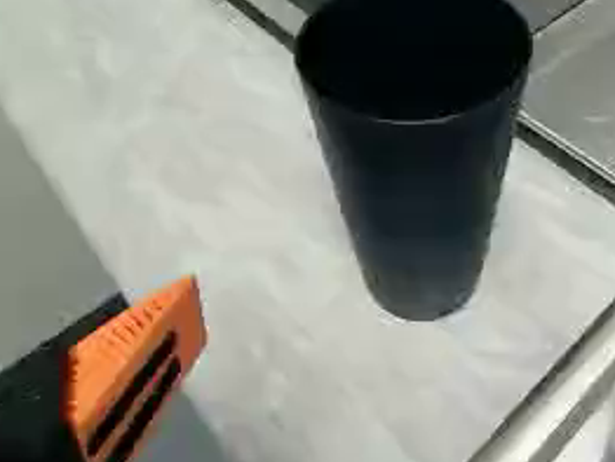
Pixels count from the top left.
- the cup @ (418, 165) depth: 19.7 cm
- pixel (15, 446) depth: 12.8 cm
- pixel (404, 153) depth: 19.2 cm
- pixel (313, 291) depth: 34.6 cm
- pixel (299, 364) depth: 32.5 cm
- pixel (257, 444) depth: 30.9 cm
